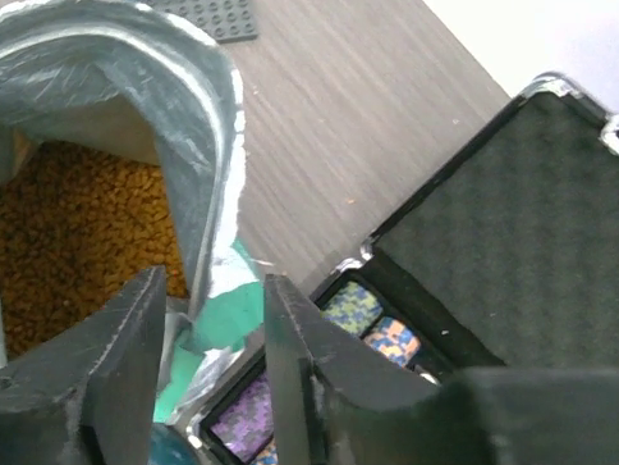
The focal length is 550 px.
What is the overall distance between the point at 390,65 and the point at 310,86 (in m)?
0.09

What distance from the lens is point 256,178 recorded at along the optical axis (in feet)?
1.77

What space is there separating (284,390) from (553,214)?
35.4 cm

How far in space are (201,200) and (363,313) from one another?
330 millimetres

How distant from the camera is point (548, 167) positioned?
40.0 cm

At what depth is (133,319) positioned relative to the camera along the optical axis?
0.344 ft

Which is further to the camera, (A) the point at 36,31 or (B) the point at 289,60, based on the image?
(B) the point at 289,60

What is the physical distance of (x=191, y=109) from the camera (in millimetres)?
164

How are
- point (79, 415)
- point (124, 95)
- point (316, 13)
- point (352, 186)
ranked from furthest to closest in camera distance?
1. point (316, 13)
2. point (352, 186)
3. point (124, 95)
4. point (79, 415)

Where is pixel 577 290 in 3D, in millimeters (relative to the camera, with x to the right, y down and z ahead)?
(191, 41, 437)

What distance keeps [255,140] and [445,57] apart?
23.4 cm

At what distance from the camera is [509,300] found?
1.536ft

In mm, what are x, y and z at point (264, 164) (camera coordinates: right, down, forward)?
(-47, -67, 546)

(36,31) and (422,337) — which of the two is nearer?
(36,31)

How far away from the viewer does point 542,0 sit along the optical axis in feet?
1.85

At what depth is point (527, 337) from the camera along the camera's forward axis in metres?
0.48

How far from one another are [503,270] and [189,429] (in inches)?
10.88

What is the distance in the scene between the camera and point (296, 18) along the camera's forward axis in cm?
59.8

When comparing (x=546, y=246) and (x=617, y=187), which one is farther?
(x=546, y=246)

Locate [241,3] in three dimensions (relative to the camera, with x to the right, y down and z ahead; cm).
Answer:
(-7.4, -24.5, 58.0)

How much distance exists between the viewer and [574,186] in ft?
1.31

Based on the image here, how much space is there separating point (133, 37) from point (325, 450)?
0.13 metres

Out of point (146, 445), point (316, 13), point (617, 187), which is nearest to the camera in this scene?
point (146, 445)
